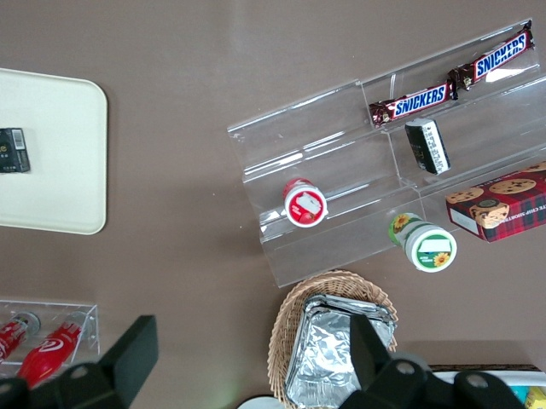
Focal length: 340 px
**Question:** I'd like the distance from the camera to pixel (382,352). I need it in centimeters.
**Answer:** 11.0

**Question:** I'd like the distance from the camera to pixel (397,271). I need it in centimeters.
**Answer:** 63.5

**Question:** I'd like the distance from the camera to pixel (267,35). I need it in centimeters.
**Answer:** 53.1

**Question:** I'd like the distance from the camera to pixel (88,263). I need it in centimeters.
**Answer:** 62.0

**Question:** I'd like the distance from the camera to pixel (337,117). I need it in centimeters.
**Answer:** 56.1

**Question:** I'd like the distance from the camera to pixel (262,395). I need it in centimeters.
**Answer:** 68.8

